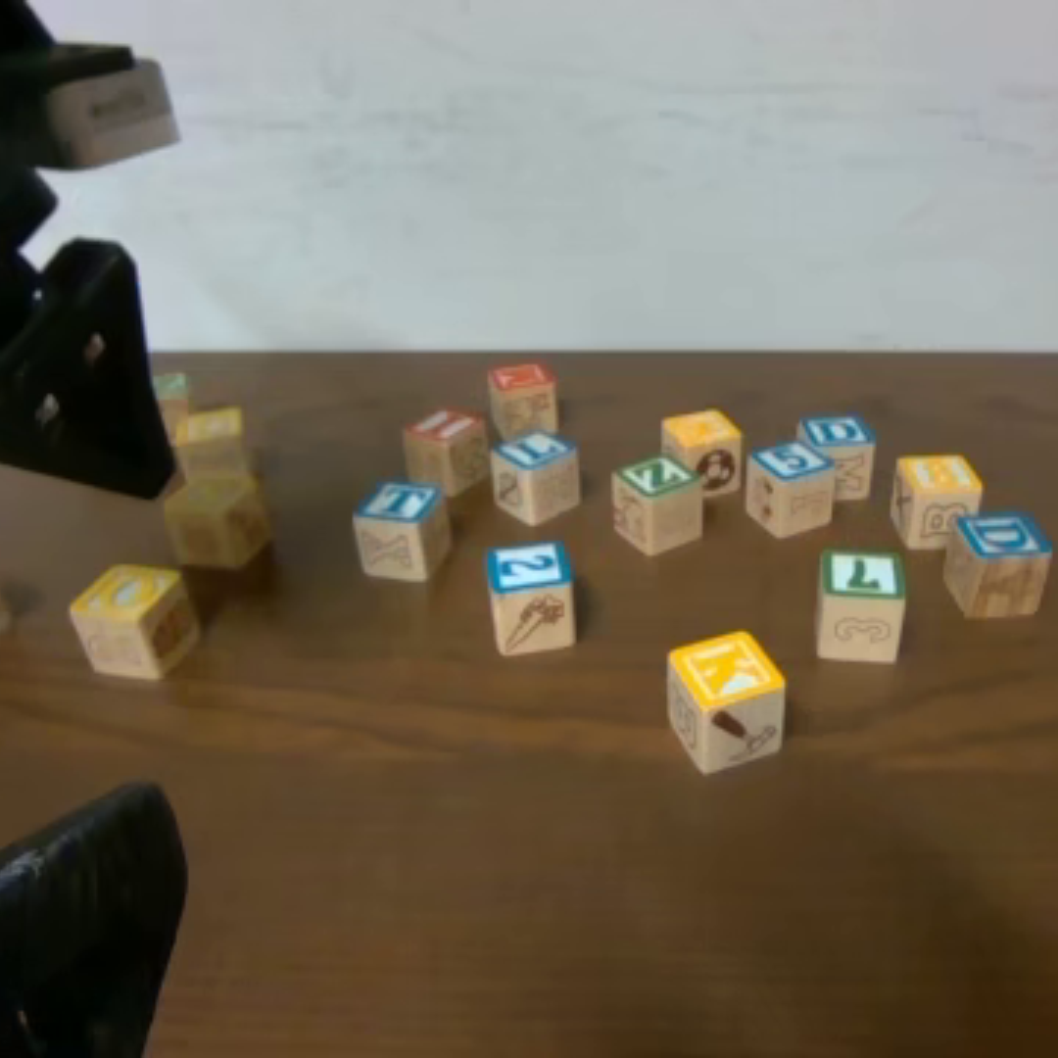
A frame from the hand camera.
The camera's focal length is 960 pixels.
Q: Which direction of camera yaw, left or right, would take the wooden cube at [727, 689] farther from the middle of the image?
A: left
Q: Where, right or left, would the wooden cube at [727, 689] be in a top-bottom flipped copy of the picture?
A: right
